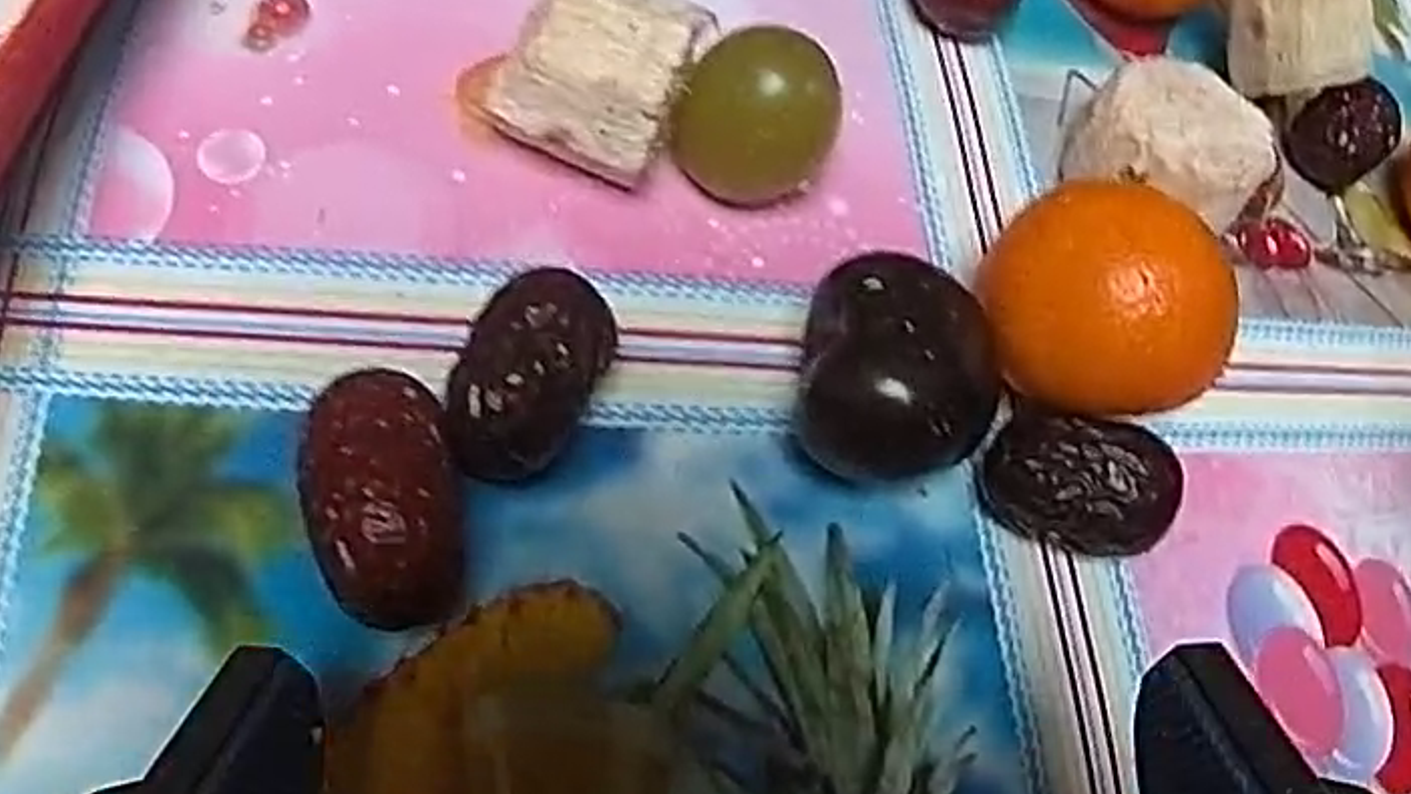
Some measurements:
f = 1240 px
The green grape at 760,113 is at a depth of 166 mm.
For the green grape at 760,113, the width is 23 mm.
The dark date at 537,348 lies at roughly 145 mm from the camera.
